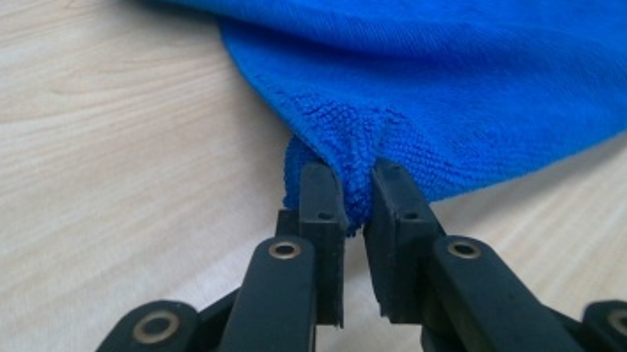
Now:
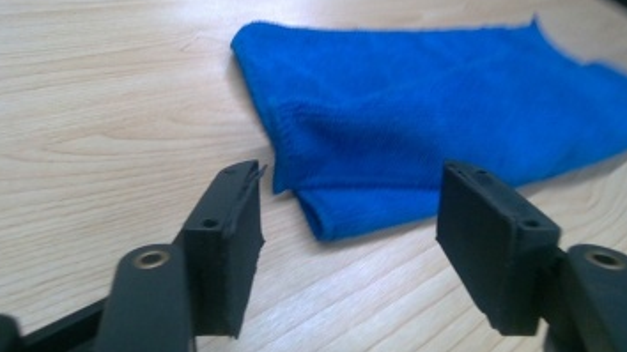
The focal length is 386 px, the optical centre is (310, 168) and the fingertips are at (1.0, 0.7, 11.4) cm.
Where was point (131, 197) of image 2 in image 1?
[4, 190]
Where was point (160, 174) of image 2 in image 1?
[39, 158]
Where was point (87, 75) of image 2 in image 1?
out of view
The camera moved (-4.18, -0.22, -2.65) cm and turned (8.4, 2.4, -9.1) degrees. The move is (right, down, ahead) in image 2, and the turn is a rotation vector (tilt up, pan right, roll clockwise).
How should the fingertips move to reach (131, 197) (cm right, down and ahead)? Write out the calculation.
Match in image 1: (4, 190)
Lens distortion: small
With the camera's turn undone = (4, 190) rotated by (-8.4, -2.4, 9.1) degrees = (-31, 196)
Shift in x = -31 − 131 = -162 px
Pixels from centre = -31 − 310 = -341 px
Depth = (focal length × move right − pixels from centre × move ahead) ÷ shift = (386 × (-4.18) − (-341) × (-2.65)) ÷ (-162) = (-1613.48 − 903.65) ÷ (-162) = -2517.13 ÷ (-162) = 15.5 cm
Right of the camera = (x − centre x) × depth ÷ focal length = (131 − 310) × 15.5 ÷ 386 = -7.2 cm
Down from the camera = (y − centre y) × depth ÷ focal length = (197 − 168) × 15.5 ÷ 386 = 1.2 cm
From the fingertips = (right, down, depth) − fingertips = (-7.2, 1.2, 15.5) − (1.0, 0.7, 11.4) = (-8.2, 0.5, 4.1) cm
Between the fingers? no
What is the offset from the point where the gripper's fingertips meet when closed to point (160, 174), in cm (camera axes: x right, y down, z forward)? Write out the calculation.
Match in image 1: (39, 158)
Lens distortion: small
With the camera's turn undone = (39, 158) rotated by (-8.4, -2.4, 9.1) degrees = (15, 170)
Shift in x = 15 − 160 = -145 px
Pixels from centre = 15 − 310 = -295 px
Depth = (focal length × move right − pixels from centre × move ahead) ÷ shift = (386 × (-4.18) − (-295) × (-2.65)) ÷ (-145) = (-1613.48 − 781.75) ÷ (-145) = -2395.23 ÷ (-145) = 16.5 cm
Right of the camera = (x − centre x) × depth ÷ focal length = (160 − 310) × 16.5 ÷ 386 = -6.4 cm
Down from the camera = (y − centre y) × depth ÷ focal length = (174 − 168) × 16.5 ÷ 386 = 0.3 cm
From the fingertips = (right, down, depth) − fingertips = (-6.4, 0.3, 16.5) − (1.0, 0.7, 11.4) = (-7.4, -0.4, 5.1) cm
Between the fingers? no
